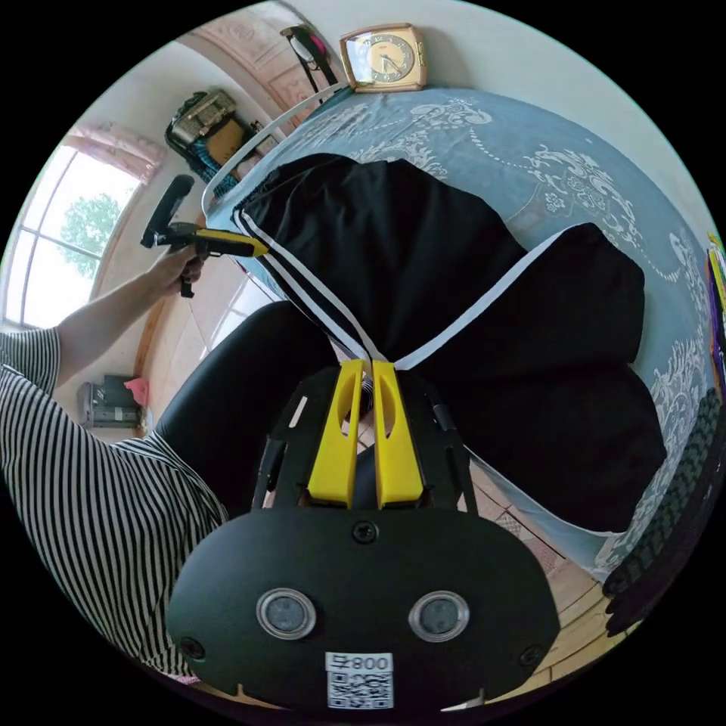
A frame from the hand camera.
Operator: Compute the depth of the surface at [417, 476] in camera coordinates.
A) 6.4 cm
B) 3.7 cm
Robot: A)
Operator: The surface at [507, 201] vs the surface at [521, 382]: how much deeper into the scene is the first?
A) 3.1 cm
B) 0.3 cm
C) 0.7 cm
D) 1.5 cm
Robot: A)
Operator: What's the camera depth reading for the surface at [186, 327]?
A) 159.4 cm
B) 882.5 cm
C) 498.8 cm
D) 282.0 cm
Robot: A)
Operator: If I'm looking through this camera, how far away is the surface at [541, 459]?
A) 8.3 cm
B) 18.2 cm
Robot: B)
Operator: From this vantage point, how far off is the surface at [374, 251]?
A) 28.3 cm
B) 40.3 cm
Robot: A)
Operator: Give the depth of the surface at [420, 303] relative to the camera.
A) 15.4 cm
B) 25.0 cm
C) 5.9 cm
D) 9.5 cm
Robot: B)
